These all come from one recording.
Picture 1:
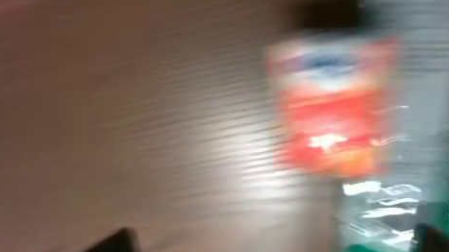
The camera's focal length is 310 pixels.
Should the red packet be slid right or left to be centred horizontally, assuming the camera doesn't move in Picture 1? Left.
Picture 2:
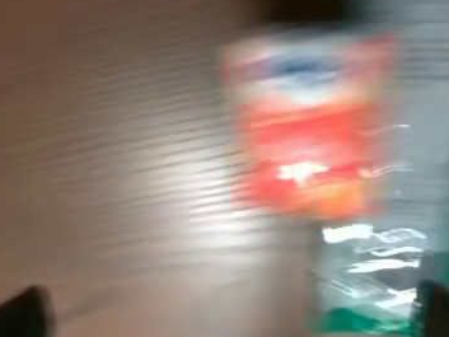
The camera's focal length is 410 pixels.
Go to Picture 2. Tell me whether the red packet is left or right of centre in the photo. Right.
